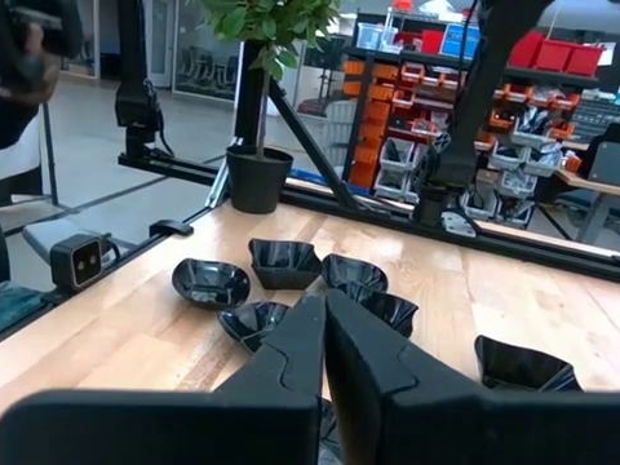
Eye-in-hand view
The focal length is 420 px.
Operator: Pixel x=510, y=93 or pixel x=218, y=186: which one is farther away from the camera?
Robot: Pixel x=510, y=93
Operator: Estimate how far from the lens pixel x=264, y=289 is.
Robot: 0.5 m
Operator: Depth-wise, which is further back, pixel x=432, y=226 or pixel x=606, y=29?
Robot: Pixel x=606, y=29
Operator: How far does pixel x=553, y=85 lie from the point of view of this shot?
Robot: 2.2 m
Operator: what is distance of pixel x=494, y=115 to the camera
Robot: 2.4 m
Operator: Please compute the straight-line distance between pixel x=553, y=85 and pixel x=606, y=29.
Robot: 2.5 m
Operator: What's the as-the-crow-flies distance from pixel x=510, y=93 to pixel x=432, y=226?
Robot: 1.8 m
